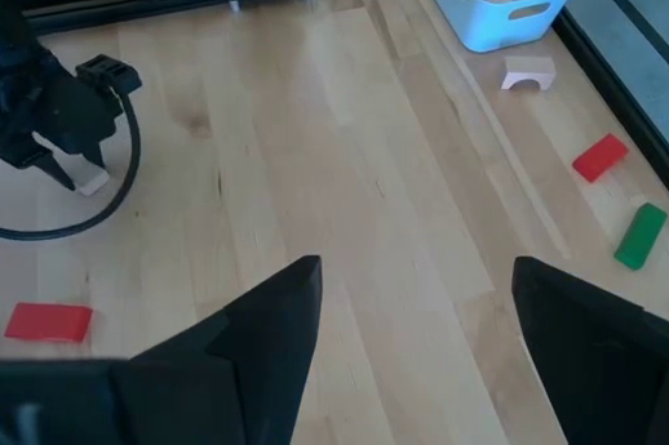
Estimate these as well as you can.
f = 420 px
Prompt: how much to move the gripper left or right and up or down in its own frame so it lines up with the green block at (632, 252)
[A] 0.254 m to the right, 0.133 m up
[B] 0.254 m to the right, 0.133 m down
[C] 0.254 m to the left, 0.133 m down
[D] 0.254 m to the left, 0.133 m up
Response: [B]

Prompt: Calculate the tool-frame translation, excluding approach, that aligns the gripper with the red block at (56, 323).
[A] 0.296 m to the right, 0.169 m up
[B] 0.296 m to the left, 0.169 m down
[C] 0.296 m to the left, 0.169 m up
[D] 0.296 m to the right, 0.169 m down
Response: [B]

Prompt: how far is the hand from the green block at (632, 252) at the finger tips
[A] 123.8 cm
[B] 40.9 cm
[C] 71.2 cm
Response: [B]

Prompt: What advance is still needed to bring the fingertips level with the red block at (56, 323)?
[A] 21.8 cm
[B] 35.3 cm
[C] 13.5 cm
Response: [A]

